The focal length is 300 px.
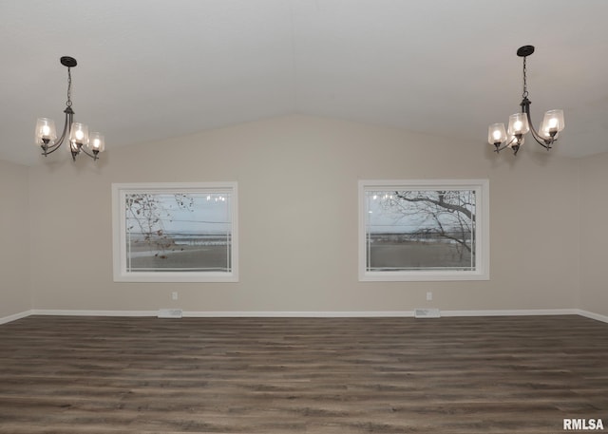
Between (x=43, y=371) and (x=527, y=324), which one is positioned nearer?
(x=43, y=371)

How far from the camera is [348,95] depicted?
366cm

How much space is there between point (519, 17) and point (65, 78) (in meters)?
3.83

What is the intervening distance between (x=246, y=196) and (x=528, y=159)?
419cm

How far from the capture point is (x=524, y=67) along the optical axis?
2652 mm

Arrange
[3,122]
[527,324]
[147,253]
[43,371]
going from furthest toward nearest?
[147,253]
[527,324]
[3,122]
[43,371]

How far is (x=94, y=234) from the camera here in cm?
459

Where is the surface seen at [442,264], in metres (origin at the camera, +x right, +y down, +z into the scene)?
(2.13, 0.73, 4.66)

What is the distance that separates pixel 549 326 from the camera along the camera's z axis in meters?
3.95

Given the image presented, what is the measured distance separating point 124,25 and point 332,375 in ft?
10.9

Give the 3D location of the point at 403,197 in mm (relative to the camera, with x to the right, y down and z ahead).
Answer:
(1528, -307, 4648)

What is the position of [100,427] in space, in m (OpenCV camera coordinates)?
(-1.39, 1.43, 2.05)

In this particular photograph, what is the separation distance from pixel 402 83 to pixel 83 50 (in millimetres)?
2958

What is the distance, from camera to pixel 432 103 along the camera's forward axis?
359 centimetres

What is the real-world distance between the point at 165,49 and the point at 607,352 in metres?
5.24

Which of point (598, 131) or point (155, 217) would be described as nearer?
point (598, 131)

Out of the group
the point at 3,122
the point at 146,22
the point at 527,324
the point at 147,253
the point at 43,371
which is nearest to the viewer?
the point at 146,22

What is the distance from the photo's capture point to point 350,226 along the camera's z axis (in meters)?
4.47

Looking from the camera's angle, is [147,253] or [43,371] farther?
[147,253]

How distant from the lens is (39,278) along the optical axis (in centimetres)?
462

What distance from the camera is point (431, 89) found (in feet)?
10.8

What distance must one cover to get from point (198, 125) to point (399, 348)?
3.89m

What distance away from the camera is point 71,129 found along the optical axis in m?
2.55
